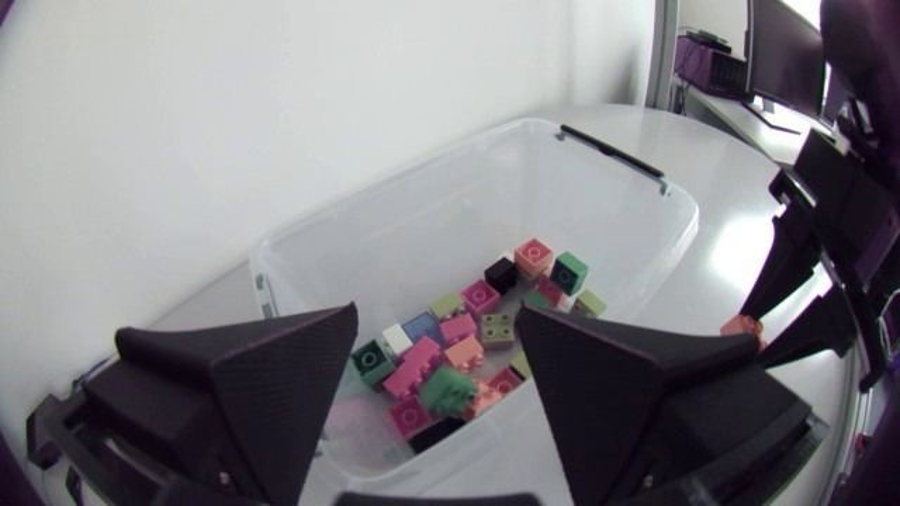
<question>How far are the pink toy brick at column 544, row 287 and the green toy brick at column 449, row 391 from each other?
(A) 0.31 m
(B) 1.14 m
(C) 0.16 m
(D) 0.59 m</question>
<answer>C</answer>
